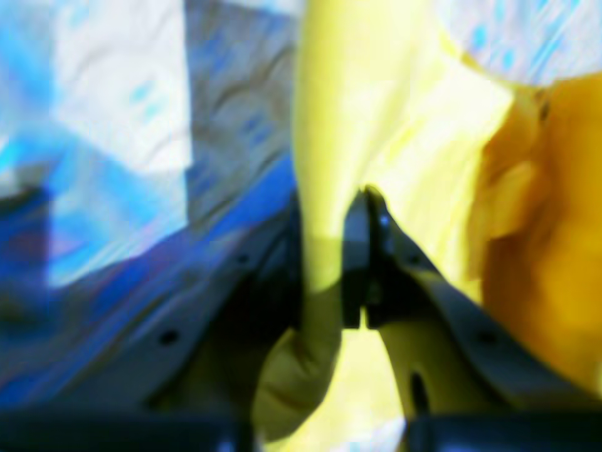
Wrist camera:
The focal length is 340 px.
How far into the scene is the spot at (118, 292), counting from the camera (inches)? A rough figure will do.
4 in.
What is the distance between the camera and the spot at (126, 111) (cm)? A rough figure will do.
11 cm.
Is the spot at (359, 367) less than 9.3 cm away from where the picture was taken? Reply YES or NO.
NO.
